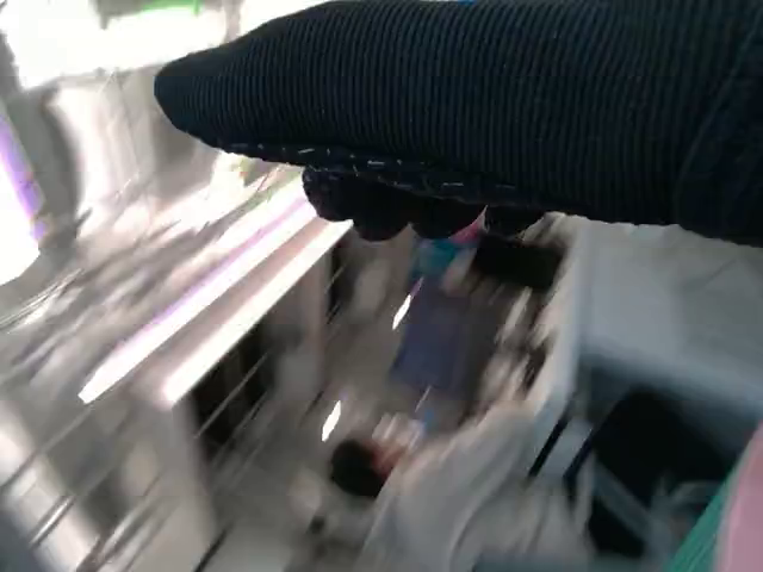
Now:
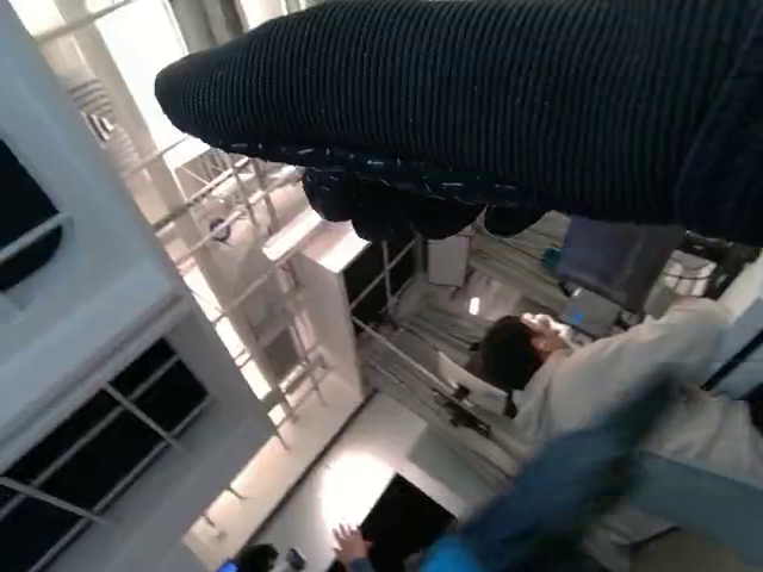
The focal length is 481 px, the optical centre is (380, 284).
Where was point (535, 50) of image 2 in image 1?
on the gripper
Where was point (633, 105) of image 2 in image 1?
on the gripper
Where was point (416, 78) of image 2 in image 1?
on the gripper
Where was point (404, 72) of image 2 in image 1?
on the gripper
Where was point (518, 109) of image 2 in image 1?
on the gripper
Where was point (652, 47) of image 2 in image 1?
on the gripper
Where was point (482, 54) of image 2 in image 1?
on the gripper
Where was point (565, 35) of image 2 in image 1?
on the gripper
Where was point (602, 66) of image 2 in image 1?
on the gripper
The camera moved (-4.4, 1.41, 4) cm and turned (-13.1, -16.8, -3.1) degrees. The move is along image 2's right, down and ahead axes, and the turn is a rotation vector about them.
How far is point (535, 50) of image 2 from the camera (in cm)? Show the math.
Match in image 1: it moves with the camera, so can't triangulate
Depth by eye ≈ 6.0 cm
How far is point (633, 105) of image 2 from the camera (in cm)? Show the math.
Match in image 1: it moves with the camera, so can't triangulate
Depth by eye ≈ 5.7 cm
